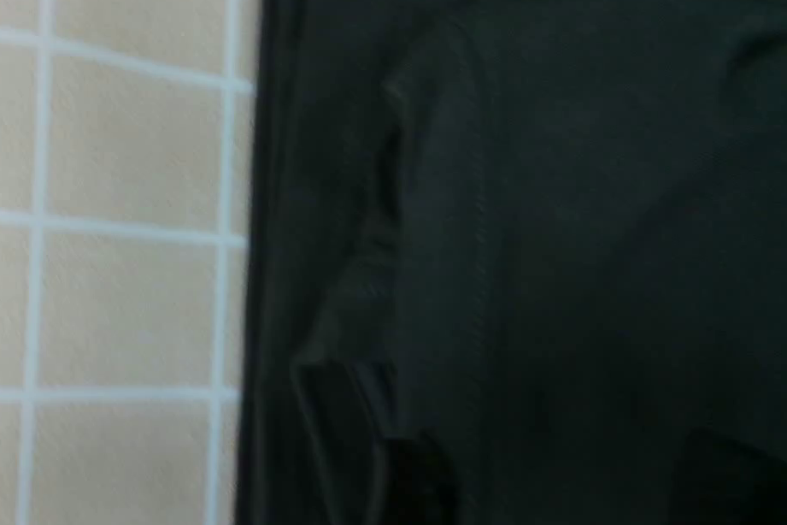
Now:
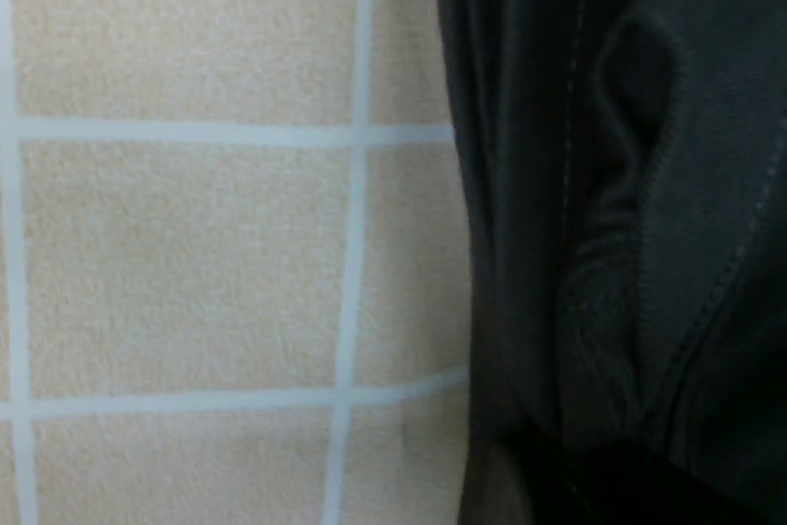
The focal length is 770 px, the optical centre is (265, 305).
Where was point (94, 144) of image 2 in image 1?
[94, 242]
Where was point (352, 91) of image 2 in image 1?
[240, 227]
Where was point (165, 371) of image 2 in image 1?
[119, 381]
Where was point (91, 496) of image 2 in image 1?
[64, 460]
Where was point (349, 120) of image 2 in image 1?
[238, 242]
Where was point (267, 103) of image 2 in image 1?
[192, 229]
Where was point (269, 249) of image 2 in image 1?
[188, 312]
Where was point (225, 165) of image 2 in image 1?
[166, 261]
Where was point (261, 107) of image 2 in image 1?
[189, 231]
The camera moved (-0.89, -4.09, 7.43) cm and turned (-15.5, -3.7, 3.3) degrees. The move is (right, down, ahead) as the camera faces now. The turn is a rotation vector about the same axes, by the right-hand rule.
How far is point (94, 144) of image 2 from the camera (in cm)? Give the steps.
Match in image 1: (94, 242)
Lens distortion: small
Corrected for the turn = (94, 242) rotated by (15.5, 3.7, -3.3) degrees = (128, 34)
Disparity in y = 34 - 144 = -110 px
Pixels from centre = 34 - 305 = -271 px
Depth = (focal length * move down - pixels from centre * move ahead) / disparity = (770 * (-4.09) - (-271) * 7.43) / (-110) = (-3149.3 - (-2013.53)) / (-110) = -1135.77 / (-110) = 10.3 cm
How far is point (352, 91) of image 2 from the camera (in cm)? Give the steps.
Match in image 1: (240, 227)
Lens distortion: small
Corrected for the turn = (240, 227) rotated by (15.5, 3.7, -3.3) degrees = (279, 5)
Disparity in y = 5 - 91 = -86 px
Pixels from centre = 5 - 305 = -300 px
Depth = (focal length * move down - pixels from centre * move ahead) / disparity = (770 * (-4.09) - (-300) * 7.43) / (-86) = (-3149.3 - (-2229)) / (-86) = -920.3 / (-86) = 10.7 cm
